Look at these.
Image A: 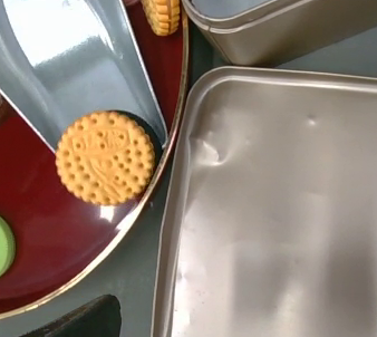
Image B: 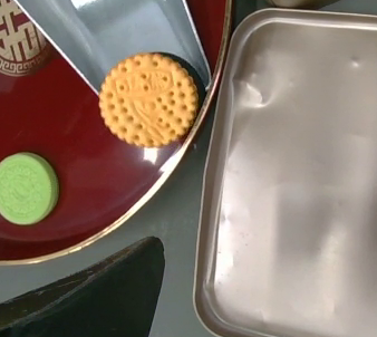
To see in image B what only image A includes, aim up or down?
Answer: up
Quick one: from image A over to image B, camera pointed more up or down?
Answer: down
